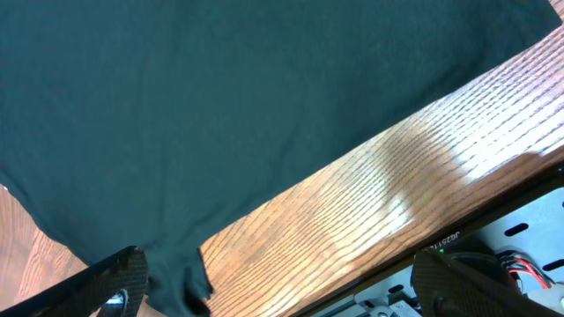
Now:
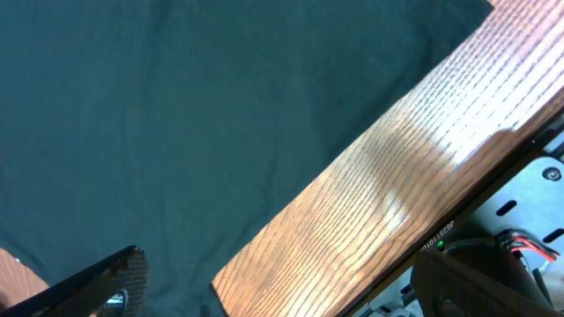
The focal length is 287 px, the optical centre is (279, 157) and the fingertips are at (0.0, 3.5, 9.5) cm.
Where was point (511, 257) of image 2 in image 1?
[509, 277]
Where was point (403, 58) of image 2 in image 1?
[451, 59]
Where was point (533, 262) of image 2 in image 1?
[527, 287]
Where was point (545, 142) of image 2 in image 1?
out of view
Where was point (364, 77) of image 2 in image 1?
[405, 70]
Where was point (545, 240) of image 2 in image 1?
[545, 268]
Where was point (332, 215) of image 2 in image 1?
[337, 203]
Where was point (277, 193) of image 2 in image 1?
[287, 171]
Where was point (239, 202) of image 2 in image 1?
[245, 173]
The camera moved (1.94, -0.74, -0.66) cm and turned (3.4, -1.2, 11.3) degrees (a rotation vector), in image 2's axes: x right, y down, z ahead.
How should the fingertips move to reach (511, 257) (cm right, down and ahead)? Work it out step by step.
In image 1: (509, 277)
Lens distortion: small
Corrected for the turn = (509, 277) rotated by (-3.4, 1.2, -11.3) degrees = (546, 249)
Shift in x = 546 - 511 = 35 px
Pixels from centre = 546 - 279 = 267 px
Depth = (focal length * move right - pixels from centre * move ahead) / shift = (287 * 1.94 - 267 * (-0.66)) / 35 = (556.78 - (-176.22)) / 35 = 733 / 35 = 20.9 cm
Right of the camera: about 17.1 cm
Down from the camera: about 7.4 cm
Offset = (right, down, depth) - fingertips = (17.1, 7.4, 20.9) - (0.0, 3.5, 9.5) = (17.1, 3.9, 11.4) cm
Would the fingertips close on that exact spot? no
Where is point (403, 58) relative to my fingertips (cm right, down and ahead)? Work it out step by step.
In image 1: (451, 59)
Lens distortion: small
Corrected for the turn = (451, 59) rotated by (-3.4, 1.2, -11.3) degrees = (435, 45)
Shift in x = 435 - 403 = 32 px
Pixels from centre = 435 - 279 = 156 px
Depth = (focal length * move right - pixels from centre * move ahead) / shift = (287 * 1.94 - 156 * (-0.66)) / 32 = (556.78 - (-102.96)) / 32 = 659.74 / 32 = 20.6 cm
Right of the camera = (x - centre x) * depth / focal length = (403 - 279) * 20.6 / 287 = 8.9 cm
Down from the camera = (y - centre y) * depth / focal length = (58 - 157) * 20.6 / 287 = -7.1 cm
Offset = (right, down, depth) - fingertips = (8.9, -7.1, 20.6) - (0.0, 3.5, 9.5) = (8.9, -10.6, 11.1) cm
Would the fingertips close on that exact spot? no
